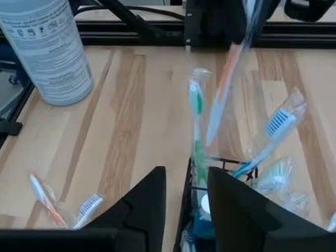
Q1. what is distance between pixel column 316, row 111 and the white labelled bottle at column 43, row 39
Use millimetres. Leave out the unit.
A1. 463

Q2. Need depth of the white labelled bottle at column 43, row 39 from the camera. Use millimetres. Leave out the unit.
A2. 381

Q3. closer one? pixel column 32, row 74 / pixel column 138, row 22
A3. pixel column 32, row 74

Q4. Quick check: how far is pixel column 32, row 74 from pixel column 305, row 166 in millimetres? Leave out the unit.
A4. 462

Q5. From the camera, how far is pixel column 11, row 19 in millimetres? Leave out the unit.
A5. 354

Q6. Straight-line distance, pixel column 138, row 22 to pixel column 11, row 19 in millimetres? Leave out the unit.
A6. 271

Q7. Tell me the distance between pixel column 319, row 151 and pixel column 138, row 152. Use millimetres. Leave out the unit.
A7. 286

